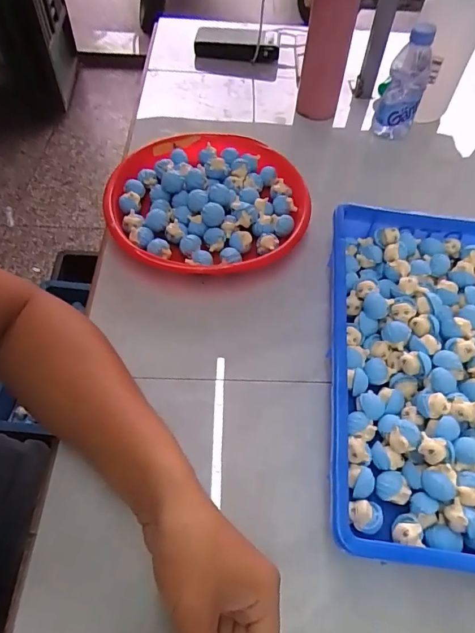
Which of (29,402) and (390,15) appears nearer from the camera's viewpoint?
(29,402)

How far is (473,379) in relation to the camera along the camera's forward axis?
0.411 meters

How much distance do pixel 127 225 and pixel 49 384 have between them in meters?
0.218

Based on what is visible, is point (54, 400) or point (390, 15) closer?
point (54, 400)

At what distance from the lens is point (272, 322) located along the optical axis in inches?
18.86

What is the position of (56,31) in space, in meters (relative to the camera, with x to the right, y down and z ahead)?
(-0.658, -1.035, 1.565)

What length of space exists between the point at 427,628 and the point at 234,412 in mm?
238

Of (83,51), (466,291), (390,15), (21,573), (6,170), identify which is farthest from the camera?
(83,51)

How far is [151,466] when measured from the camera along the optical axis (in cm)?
31.3

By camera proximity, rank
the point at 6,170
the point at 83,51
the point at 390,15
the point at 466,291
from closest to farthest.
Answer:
1. the point at 466,291
2. the point at 390,15
3. the point at 6,170
4. the point at 83,51

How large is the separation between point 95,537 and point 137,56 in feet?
7.222

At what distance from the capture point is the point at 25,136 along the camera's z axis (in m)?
1.770

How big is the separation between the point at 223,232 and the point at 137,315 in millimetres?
142

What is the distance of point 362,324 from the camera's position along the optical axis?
459 mm

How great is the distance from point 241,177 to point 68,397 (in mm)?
351

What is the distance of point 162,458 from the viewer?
1.045 feet

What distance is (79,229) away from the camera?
1492 millimetres

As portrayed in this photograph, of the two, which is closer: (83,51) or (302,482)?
(302,482)

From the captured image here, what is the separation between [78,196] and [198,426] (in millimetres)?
1355

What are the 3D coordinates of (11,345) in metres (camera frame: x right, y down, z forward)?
(-0.208, 0.027, 0.398)

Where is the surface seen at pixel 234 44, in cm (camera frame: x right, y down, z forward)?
(-0.5, -47.7, 75.0)

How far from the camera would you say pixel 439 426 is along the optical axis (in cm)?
38.3

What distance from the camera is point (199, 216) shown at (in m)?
0.526
